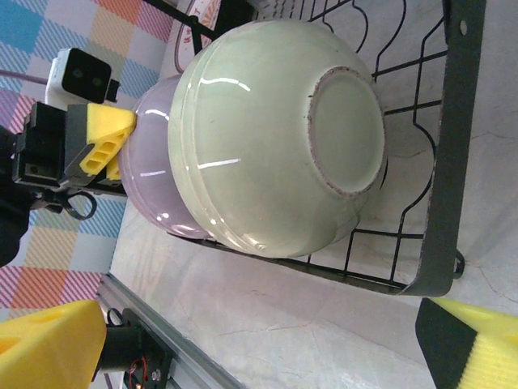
Query: To bring the rack located at 441,262 into line with the stationary gripper, toward which side of the picture should it be moved?
Result: left
Query: Seen in the photo, is the bowl located at 276,137 positioned left or right of the rack located at 441,262?
Result: left
Query: From the bowl located at 276,137, which vertical direction in the image leads to the rack located at 441,262? Say up or down.
Result: down
Query: i'm wondering: would 0.04m forward take the fingertips past the bowl located at 276,137? (yes/no)
Result: no
